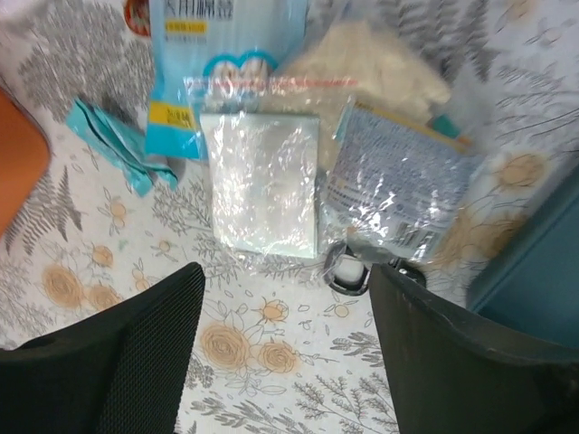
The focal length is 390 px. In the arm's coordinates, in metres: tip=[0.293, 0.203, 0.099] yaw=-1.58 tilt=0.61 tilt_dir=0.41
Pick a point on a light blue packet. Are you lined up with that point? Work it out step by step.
Light blue packet: pixel (200, 63)
Where the gripper would land if it went straight down: (328, 208)
Offset right in the image ≈ -0.073 m
Offset up in the image ≈ 0.080 m
Image right, in the arm's axes = (cos(yaw), sin(yaw)) = (cos(-1.58), sin(-1.58)) = (-0.009, -1.000)
Image up, in the arm's axes = (-sin(yaw), cos(yaw)) = (1.000, -0.009)
Move = offset right × image right + offset up × image up = -0.073 × (-0.009, -1.000) + 0.080 × (1.000, -0.009) = (0.081, 0.072) m
Goal = tip + move = (0.293, 0.203) + (0.081, 0.072) = (0.374, 0.275) m
Distance to move = √(0.081² + 0.072²) = 0.108 m
Lined up (within 0.02 m)? 0.108 ≥ 0.02, so no
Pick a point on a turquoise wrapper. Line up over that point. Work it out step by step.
Turquoise wrapper: pixel (118, 145)
Where the gripper would land if it went straight down: (328, 208)
Offset right in the image ≈ -0.138 m
Offset up in the image ≈ 0.033 m
Image right, in the arm's axes = (cos(yaw), sin(yaw)) = (cos(-1.58), sin(-1.58)) = (-0.009, -1.000)
Image up, in the arm's axes = (-sin(yaw), cos(yaw)) = (1.000, -0.009)
Move = offset right × image right + offset up × image up = -0.138 × (-0.009, -1.000) + 0.033 × (1.000, -0.009) = (0.034, 0.138) m
Goal = tip + move = (0.293, 0.203) + (0.034, 0.138) = (0.327, 0.341) m
Distance to move = √(0.034² + 0.138²) = 0.142 m
Lined up already (within 0.02 m)? 0.142 ≥ 0.02, so no
